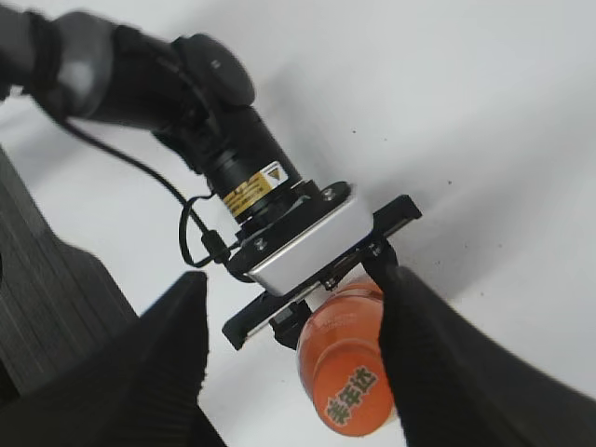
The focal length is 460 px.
The axial distance from the jaws to the cap near 358,406 is 1.6 centimetres.
For the fingers to line up with the cap near 358,406, the hand should shift 2.2 centimetres right.
Aiming the end effector at the cap near 358,406 requires, in the camera image, a move down.
